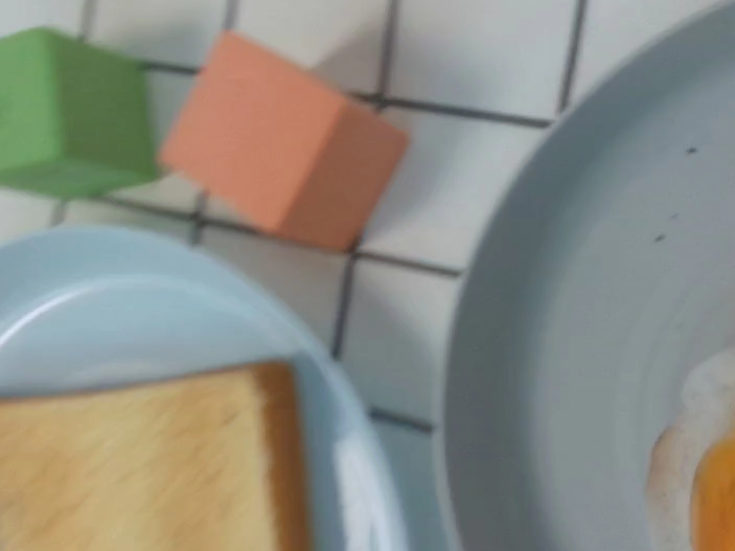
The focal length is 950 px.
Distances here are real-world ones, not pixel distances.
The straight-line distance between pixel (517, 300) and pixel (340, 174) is 5cm.
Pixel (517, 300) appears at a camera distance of 21cm.
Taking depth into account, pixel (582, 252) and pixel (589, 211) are 1cm apart.
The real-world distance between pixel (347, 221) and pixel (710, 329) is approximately 9cm.
